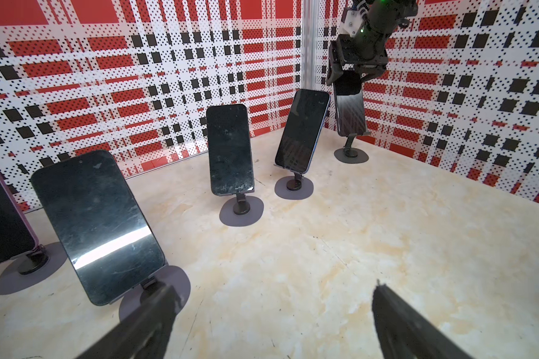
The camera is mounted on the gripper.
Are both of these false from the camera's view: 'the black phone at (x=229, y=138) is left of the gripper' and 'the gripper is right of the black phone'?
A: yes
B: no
B
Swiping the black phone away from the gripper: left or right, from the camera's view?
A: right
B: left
B
